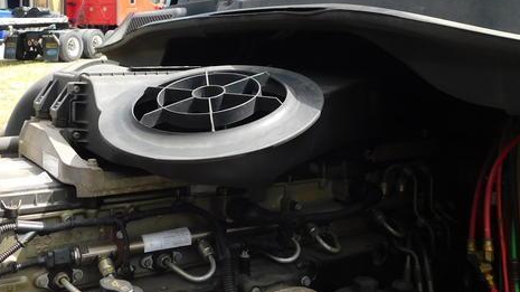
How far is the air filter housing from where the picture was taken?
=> 3.9 feet
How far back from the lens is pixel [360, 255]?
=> 5.1 feet
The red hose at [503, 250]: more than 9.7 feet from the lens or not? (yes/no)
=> no
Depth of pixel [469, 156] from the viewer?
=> 5.2 feet
